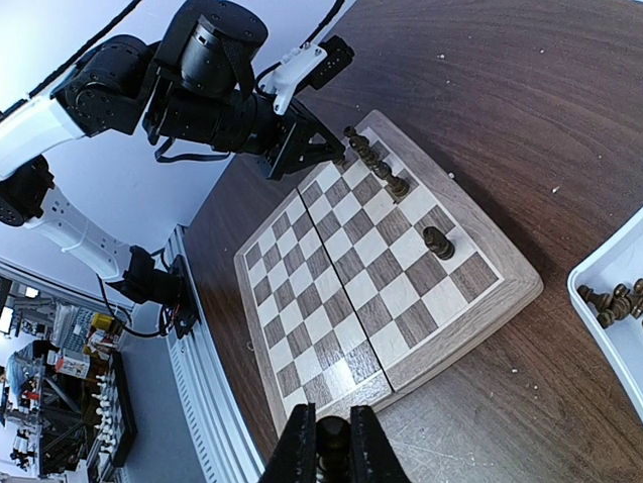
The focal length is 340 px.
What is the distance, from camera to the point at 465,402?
233 mm

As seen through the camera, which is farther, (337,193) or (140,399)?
(140,399)

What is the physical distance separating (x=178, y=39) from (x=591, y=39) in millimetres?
401

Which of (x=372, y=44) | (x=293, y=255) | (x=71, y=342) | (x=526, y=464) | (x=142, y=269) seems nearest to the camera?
(x=526, y=464)

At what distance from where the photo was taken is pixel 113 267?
0.49m

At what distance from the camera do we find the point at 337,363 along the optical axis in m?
0.30

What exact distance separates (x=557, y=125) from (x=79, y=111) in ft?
1.38

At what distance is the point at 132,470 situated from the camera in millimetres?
553

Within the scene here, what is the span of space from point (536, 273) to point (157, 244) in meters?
0.81

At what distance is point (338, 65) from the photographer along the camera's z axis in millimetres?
292

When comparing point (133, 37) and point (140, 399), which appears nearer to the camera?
point (133, 37)

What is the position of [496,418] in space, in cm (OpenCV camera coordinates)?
(13.0, 13.3, 21.1)

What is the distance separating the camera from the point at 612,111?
8.48 inches

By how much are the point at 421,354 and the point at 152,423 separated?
56.7 centimetres

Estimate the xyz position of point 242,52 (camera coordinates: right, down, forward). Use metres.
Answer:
(-0.055, -0.131, 0.208)

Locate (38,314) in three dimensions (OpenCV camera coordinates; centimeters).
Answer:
(-115.4, 30.0, 104.6)

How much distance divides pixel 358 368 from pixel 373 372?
0.02m

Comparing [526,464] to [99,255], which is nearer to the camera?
[526,464]

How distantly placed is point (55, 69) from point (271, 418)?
719mm

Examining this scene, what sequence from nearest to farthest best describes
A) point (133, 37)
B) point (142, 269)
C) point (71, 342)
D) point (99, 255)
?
point (133, 37)
point (99, 255)
point (142, 269)
point (71, 342)

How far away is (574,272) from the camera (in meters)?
0.18

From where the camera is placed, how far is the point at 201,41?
0.20 m

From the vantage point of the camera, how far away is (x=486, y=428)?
8.38 inches
